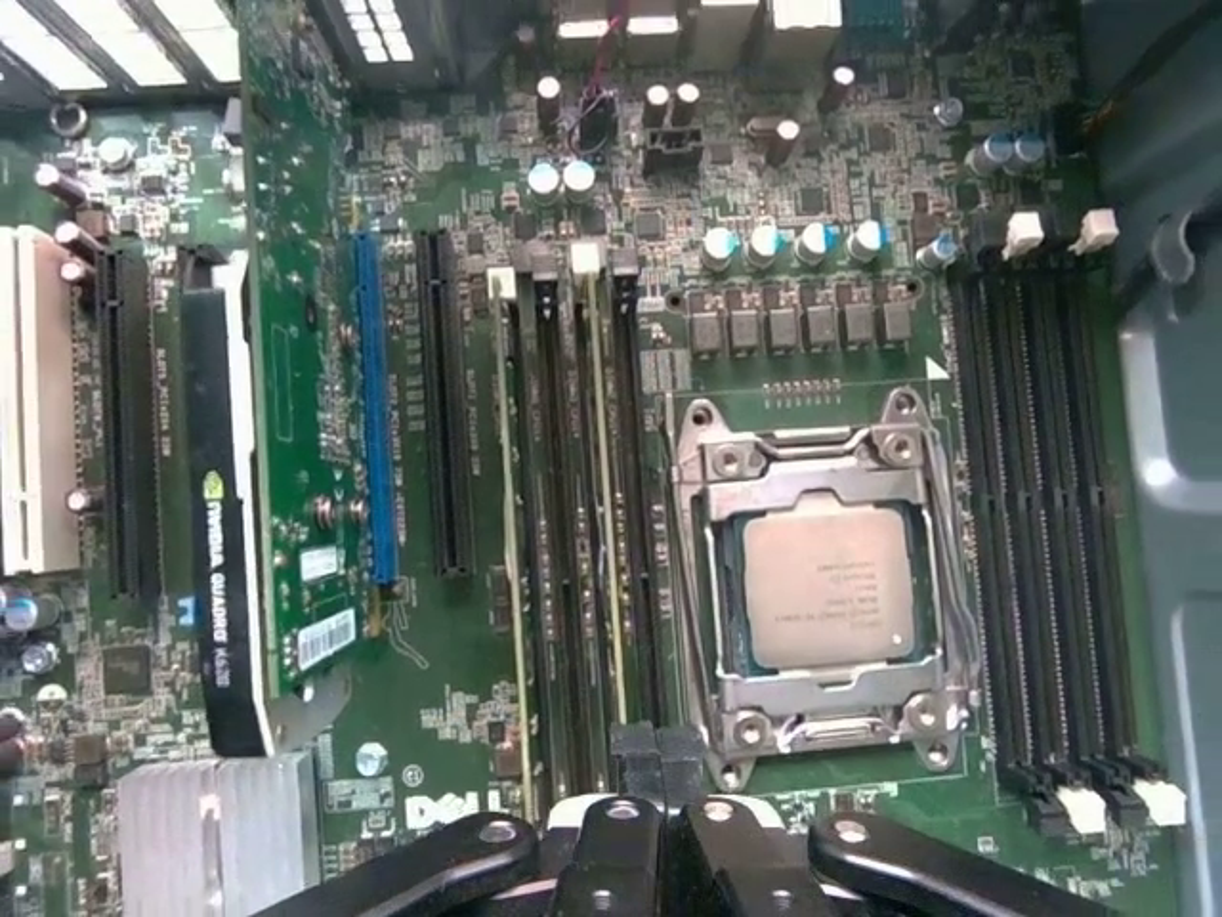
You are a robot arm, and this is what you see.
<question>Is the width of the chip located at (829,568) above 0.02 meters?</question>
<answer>Yes</answer>
